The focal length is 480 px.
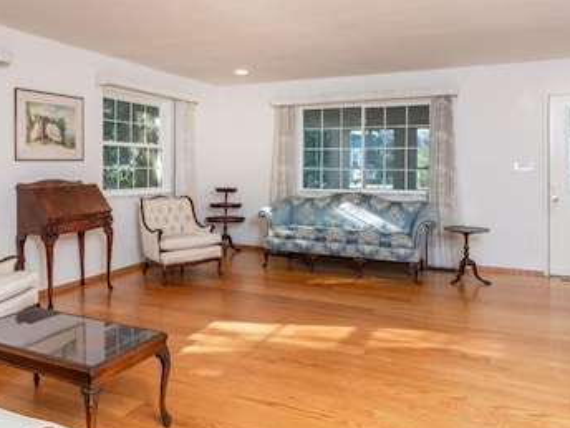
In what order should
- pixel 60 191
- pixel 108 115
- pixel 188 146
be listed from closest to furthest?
pixel 60 191 < pixel 108 115 < pixel 188 146

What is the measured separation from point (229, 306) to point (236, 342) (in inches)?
34.4

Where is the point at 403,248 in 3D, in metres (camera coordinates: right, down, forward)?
(1.29, 0.35, 5.38)

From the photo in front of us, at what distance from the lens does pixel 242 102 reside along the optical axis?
22.8 ft

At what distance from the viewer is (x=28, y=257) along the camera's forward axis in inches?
173

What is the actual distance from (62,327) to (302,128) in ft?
15.7

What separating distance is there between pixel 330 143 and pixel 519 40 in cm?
271

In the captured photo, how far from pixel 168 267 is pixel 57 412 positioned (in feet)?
8.92

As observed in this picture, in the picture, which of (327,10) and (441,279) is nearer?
(327,10)

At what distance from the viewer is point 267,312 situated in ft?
13.6

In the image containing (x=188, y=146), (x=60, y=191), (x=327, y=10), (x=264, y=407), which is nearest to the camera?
(x=264, y=407)

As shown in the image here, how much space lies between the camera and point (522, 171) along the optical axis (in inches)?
221

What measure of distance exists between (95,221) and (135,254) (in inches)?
49.1

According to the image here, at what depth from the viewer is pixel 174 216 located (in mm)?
5728

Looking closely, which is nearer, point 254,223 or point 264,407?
point 264,407

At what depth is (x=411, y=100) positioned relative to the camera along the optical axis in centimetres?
602

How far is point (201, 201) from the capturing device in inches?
276

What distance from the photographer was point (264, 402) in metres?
2.62

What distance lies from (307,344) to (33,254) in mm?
2763

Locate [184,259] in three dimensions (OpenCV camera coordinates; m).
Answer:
(-1.09, 0.48, 5.18)

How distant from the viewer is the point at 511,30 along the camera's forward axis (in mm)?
4160

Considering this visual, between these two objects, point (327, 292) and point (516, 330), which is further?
point (327, 292)

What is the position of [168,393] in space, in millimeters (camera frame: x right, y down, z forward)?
(-647, 976, 2686)
